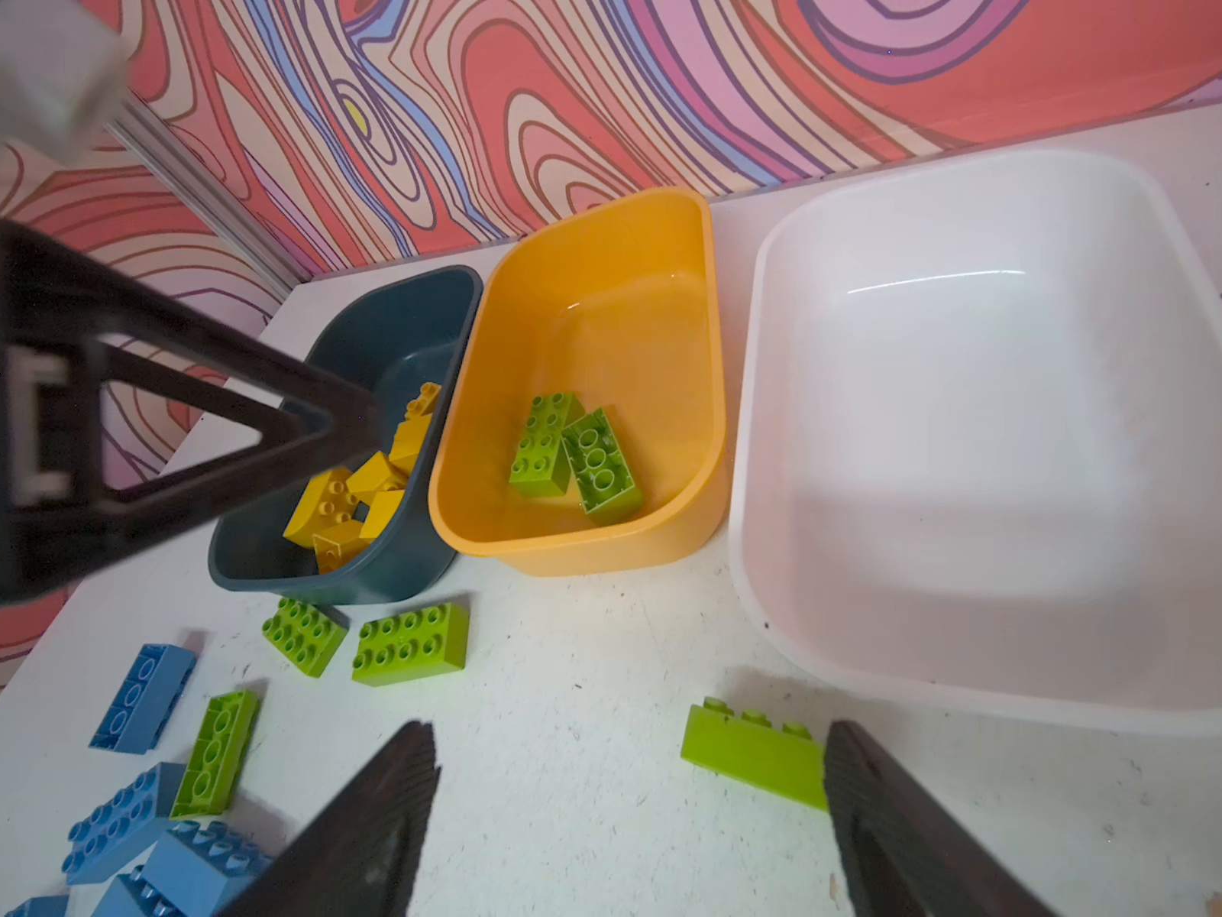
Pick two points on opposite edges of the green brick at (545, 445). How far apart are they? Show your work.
Actual span ~ 6.8 cm
Opposite edges: (534, 497), (558, 393)
Span in the image = sqrt((558 - 534)**2 + (497 - 393)**2) = 107 px
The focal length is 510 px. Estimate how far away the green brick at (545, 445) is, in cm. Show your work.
Depth = focal length * actual span / span in the image = 510 * 6.8 / 107 = 32.4 cm
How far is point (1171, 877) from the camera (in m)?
0.16
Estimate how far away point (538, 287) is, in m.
0.40
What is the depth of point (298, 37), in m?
0.46
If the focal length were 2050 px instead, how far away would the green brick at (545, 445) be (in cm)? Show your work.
Depth = focal length * actual span / span in the image = 2050 * 6.8 / 107 = 130.3 cm
